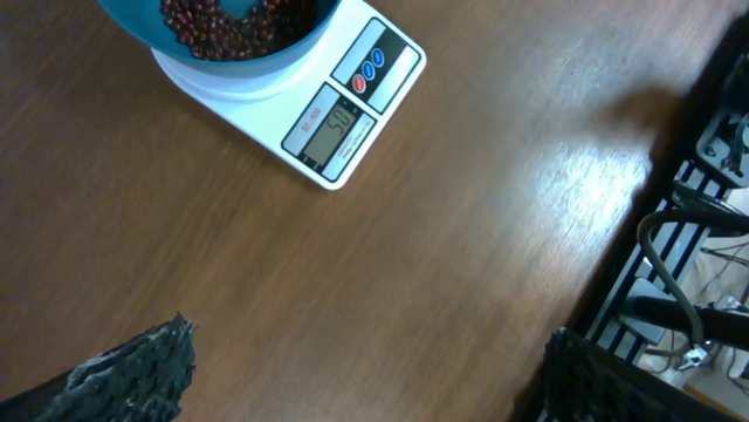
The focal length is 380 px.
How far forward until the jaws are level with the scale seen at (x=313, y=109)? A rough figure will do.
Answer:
I'd say 10 inches.
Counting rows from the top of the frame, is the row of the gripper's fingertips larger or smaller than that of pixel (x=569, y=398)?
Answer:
The row number is smaller for the gripper's fingertips.
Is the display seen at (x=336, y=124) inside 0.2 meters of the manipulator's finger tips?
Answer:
No
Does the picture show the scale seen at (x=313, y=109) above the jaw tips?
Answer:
Yes.
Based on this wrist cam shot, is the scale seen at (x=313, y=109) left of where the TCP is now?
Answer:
Yes
